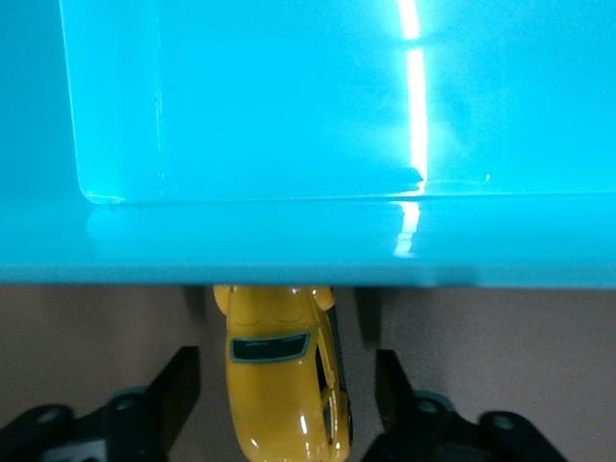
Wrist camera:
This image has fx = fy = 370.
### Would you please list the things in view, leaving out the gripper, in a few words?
blue plastic tray or bin, yellow toy car, greyish surface

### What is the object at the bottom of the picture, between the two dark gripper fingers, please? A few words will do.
a yellow toy car

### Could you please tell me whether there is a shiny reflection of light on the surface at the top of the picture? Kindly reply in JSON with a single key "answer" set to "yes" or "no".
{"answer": "yes"}

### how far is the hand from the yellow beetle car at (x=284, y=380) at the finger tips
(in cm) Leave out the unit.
2.9

